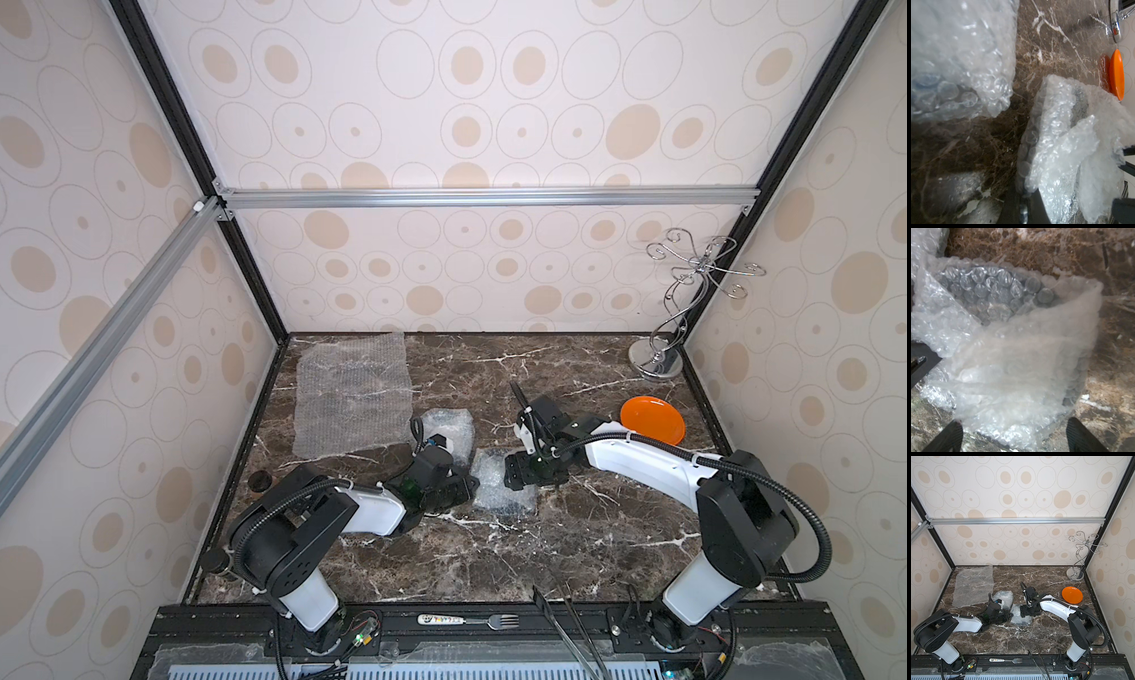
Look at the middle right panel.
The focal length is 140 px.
Operator: Hey, is the hand aimed at the dark grey plate at pixel [988, 293] to within about 0.041 meters? Answer yes or no.
Robot: no
Operator: tcp to the dark grey plate at pixel [988, 293] along the approach axis, how far
Robot: 0.040 meters
